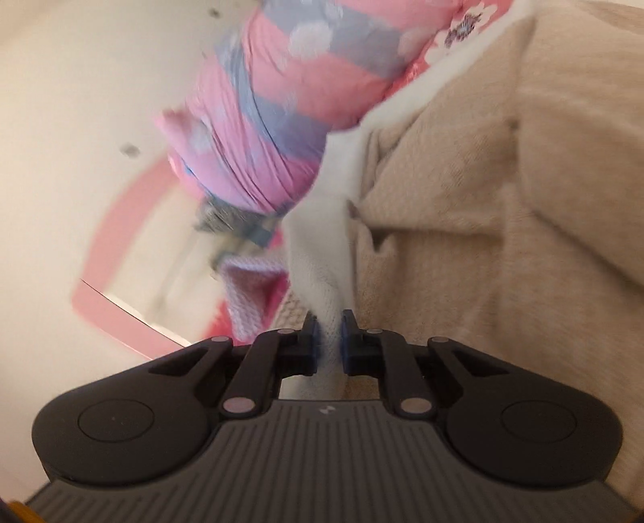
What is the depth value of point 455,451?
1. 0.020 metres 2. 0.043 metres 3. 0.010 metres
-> 2
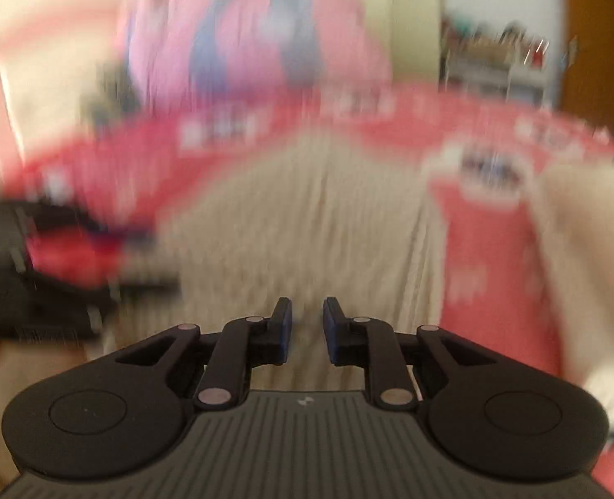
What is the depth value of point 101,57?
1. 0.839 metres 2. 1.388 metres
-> 1
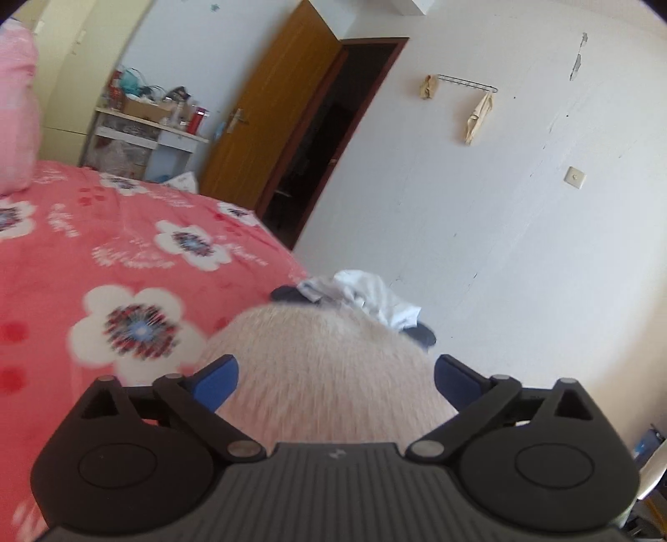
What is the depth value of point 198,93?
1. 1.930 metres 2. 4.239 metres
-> 1
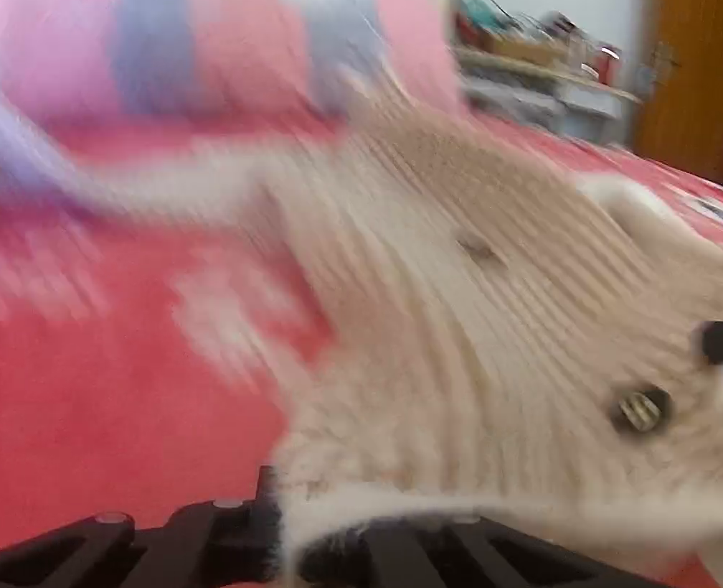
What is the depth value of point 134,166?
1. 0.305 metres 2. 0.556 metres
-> 2
